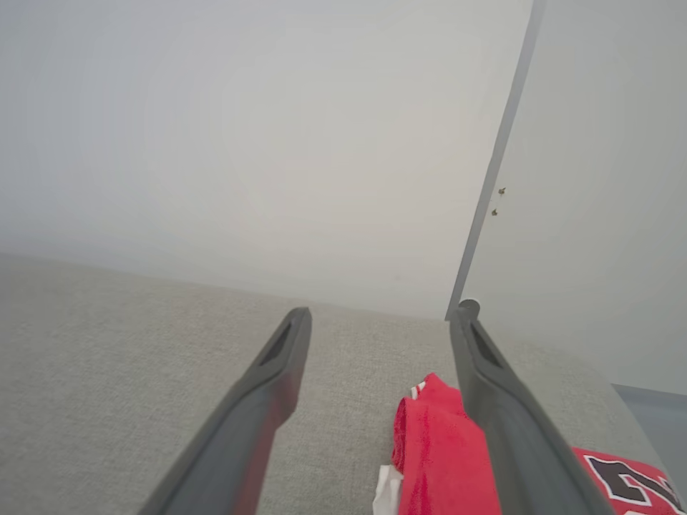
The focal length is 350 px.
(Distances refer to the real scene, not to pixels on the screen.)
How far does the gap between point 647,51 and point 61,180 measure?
0.98 m

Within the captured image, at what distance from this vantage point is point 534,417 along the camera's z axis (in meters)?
0.07

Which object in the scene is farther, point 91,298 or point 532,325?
point 532,325

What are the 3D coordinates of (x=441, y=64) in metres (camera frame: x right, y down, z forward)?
(0.130, -0.258, 0.458)

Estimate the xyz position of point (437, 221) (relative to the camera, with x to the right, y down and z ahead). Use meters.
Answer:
(0.156, -0.060, 0.576)

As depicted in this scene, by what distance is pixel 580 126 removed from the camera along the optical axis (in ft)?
1.78

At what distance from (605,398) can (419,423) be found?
25.5 cm

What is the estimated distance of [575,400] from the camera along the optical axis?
0.35 m

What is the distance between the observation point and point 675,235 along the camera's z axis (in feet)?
1.98

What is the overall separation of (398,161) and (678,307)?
2.237ft

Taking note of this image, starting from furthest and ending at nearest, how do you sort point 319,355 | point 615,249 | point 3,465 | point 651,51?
point 615,249
point 651,51
point 319,355
point 3,465

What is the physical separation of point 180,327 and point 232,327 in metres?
0.05

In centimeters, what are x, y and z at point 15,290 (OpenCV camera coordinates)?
(-36.7, 3.6, 41.5)

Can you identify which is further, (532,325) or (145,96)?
(532,325)

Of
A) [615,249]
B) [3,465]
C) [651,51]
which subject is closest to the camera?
[3,465]

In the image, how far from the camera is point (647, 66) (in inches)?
19.37

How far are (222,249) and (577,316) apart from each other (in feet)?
2.41

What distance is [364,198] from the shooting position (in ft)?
1.89

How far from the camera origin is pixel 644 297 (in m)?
0.67

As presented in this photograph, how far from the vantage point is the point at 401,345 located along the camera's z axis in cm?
39.1

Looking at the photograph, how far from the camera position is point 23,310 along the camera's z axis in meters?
0.38

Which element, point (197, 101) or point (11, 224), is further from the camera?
point (11, 224)

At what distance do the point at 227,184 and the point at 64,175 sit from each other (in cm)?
28.9
